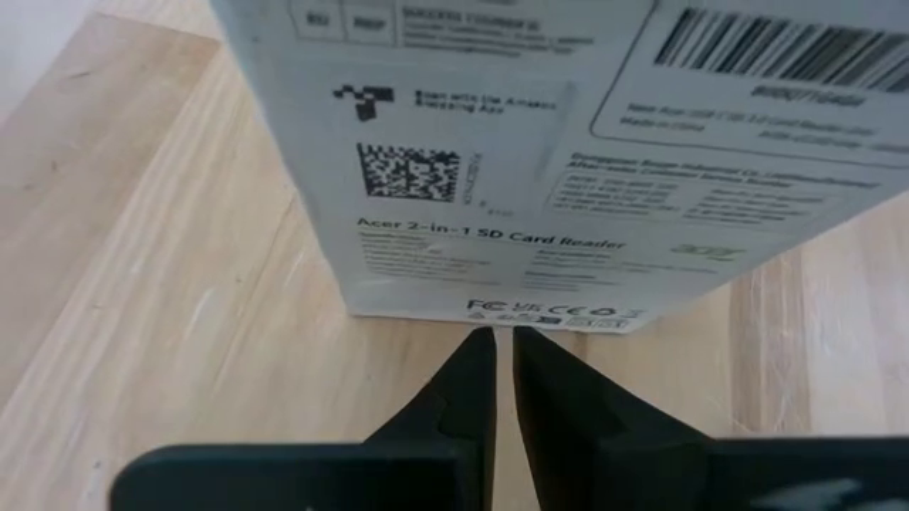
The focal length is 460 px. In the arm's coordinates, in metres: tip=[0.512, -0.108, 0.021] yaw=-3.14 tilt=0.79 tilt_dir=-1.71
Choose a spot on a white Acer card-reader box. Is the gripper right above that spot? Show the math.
White Acer card-reader box: at (570, 169)
Going straight down, the gripper lands at: (485, 358)
Gap right in the image ≈ -0.003 m
Gap up in the image ≈ 0.008 m
Image right, in the arm's axes = (cos(yaw), sin(yaw)) = (cos(-3.14), sin(-3.14)) = (-1.000, -0.002)
Image up, in the arm's axes = (-sin(yaw), cos(yaw)) = (0.002, -1.000)
Move = gap right × image right + gap up × image up = -0.003 × (-1.000, -0.002) + 0.008 × (0.002, -1.000) = (0.003, -0.008) m
Goal = tip + move = (0.512, -0.108) + (0.003, -0.008) = (0.515, -0.116) m
Distance to move = √(0.003² + (-0.008)²) = 0.009 m
Lined up (within 0.02 m)? 0.009 < 0.02, so yes
